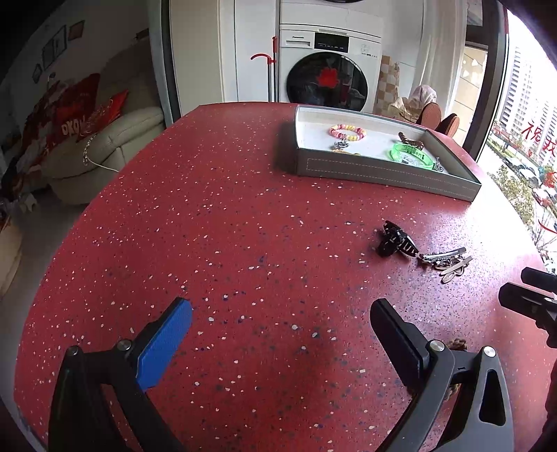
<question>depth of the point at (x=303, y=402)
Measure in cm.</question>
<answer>10.1</answer>
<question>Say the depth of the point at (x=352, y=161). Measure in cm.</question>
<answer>22.3</answer>
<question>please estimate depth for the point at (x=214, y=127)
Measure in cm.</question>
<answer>37.0</answer>
